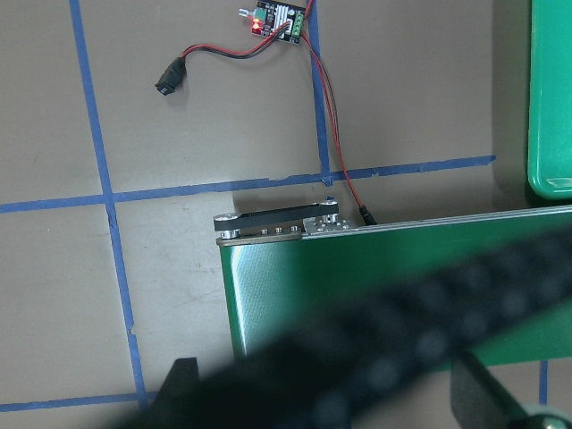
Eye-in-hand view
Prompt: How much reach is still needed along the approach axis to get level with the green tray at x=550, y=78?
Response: About 29.5cm along the axis.

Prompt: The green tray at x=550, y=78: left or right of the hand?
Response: Right, as far as I can tell.

